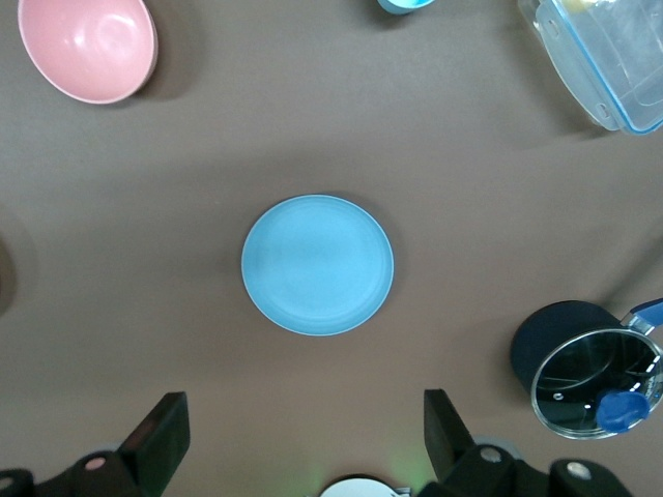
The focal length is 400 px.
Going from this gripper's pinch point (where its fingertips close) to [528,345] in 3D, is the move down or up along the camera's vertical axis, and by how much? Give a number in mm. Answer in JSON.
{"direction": "down", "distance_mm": 71}

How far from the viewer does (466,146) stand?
0.496 metres

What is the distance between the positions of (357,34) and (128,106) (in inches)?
11.34

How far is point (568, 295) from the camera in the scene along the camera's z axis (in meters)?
0.562

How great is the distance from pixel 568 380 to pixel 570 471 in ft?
1.881

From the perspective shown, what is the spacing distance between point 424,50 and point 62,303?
59.8 cm

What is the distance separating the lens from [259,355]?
1.977 feet

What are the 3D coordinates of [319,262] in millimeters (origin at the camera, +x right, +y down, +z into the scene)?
(-20, 17, 548)

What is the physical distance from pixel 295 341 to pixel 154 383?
0.237 m

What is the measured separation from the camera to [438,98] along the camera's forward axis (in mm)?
478

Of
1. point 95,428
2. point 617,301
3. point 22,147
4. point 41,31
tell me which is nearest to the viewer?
point 41,31

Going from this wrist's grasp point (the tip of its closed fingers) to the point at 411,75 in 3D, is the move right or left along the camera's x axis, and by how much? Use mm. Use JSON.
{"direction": "right", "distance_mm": 102}

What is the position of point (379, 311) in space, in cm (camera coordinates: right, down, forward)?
(6.5, 8.7, 57.5)

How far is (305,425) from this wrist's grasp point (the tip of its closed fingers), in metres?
0.532

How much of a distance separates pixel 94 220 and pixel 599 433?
74.0 cm

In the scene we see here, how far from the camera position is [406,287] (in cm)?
56.2

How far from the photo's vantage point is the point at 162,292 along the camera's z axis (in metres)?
0.570

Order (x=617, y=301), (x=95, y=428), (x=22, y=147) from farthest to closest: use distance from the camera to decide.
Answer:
(x=95, y=428) > (x=617, y=301) > (x=22, y=147)

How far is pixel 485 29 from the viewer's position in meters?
0.452

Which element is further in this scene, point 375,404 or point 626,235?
point 375,404

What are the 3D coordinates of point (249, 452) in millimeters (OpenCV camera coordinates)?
(-142, 340, 666)

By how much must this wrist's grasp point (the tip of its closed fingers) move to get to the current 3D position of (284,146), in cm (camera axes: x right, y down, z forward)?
(-5.1, -18.9, 33.6)

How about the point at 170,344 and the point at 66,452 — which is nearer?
the point at 170,344

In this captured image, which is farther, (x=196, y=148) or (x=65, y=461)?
(x=65, y=461)

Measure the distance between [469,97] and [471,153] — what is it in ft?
0.218

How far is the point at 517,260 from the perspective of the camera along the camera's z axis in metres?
0.546

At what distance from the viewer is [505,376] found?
24.00 inches
